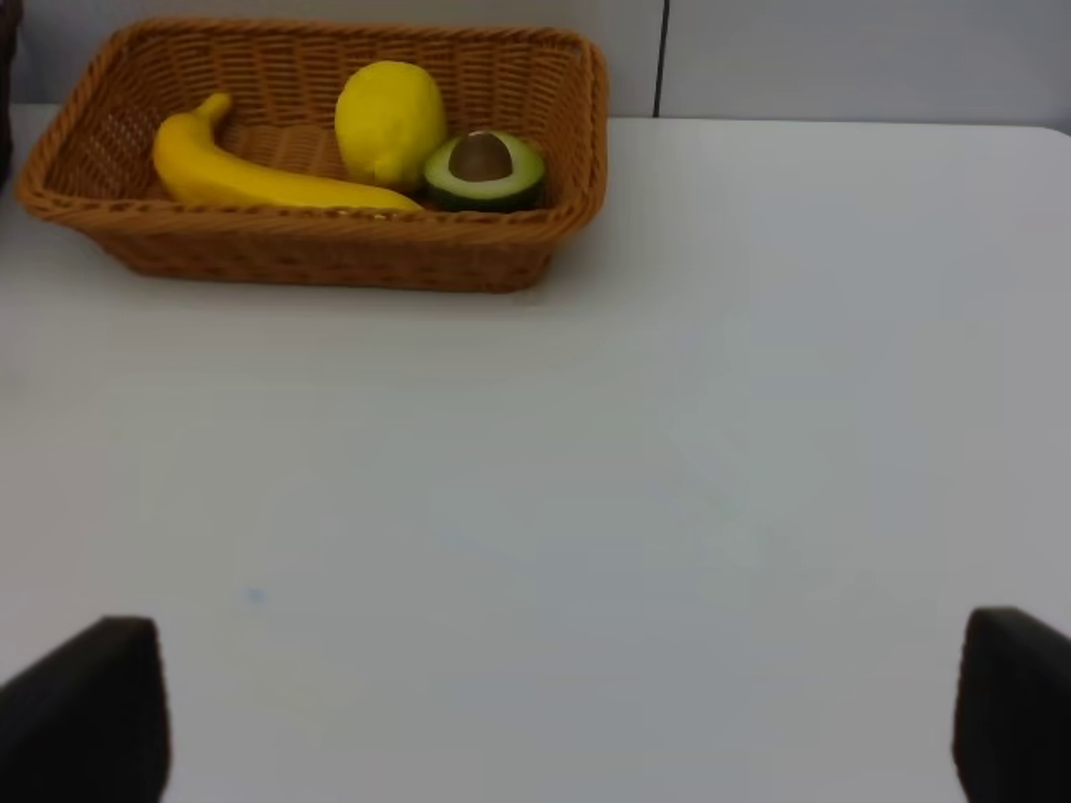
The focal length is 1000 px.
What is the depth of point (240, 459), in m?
0.47
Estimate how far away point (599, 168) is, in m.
0.52
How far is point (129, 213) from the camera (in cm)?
49.2
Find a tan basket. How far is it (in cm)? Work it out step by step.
Pixel: (320, 258)
Endpoints: (33, 146), (605, 163)
Size in the image = √((605 - 33)² + (163 - 146)²) = 572 px
Physical size ≈ 29.8 cm
Depth = focal length · physical size / size in the image = 1000 · 29.8 / 572 = 52.1 cm
